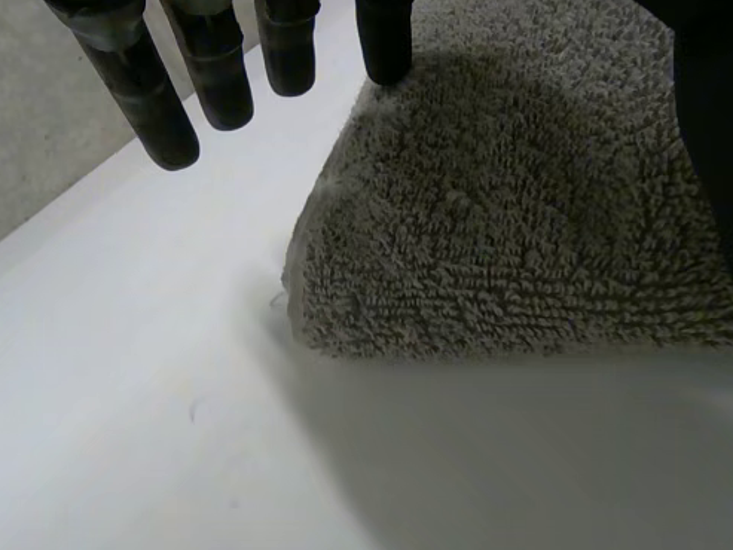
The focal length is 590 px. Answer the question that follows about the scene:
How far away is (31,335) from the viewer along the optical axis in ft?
1.093

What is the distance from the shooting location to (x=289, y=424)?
0.538ft

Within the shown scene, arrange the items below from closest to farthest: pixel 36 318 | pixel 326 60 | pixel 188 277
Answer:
pixel 188 277, pixel 36 318, pixel 326 60

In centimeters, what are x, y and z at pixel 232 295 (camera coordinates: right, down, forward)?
(-5.4, 0.8, 24.1)

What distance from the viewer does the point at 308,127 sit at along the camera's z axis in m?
0.347

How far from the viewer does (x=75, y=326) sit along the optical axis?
31.0 centimetres

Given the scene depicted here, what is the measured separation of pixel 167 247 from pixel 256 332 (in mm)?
137

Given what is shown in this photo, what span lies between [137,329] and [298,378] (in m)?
0.120

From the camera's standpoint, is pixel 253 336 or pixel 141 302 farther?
pixel 141 302

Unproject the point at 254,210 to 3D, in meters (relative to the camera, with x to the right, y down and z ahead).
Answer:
(-0.055, -0.032, 0.295)

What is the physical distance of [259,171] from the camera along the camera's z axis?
0.334m

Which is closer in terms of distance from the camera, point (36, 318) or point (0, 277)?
point (36, 318)

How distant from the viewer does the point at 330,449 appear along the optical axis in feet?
0.487

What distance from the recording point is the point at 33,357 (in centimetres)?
30.6

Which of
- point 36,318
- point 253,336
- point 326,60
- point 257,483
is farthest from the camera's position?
point 326,60

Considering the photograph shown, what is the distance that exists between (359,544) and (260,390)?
0.070m

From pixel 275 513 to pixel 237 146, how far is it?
298 millimetres

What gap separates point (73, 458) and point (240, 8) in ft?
1.856

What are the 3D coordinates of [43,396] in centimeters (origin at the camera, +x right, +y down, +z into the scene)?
(-14.3, 5.4, 26.5)

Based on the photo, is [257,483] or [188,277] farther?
[188,277]

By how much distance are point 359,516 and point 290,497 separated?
0.023m

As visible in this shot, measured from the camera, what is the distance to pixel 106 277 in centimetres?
33.9

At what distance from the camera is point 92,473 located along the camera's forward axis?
19.8 centimetres
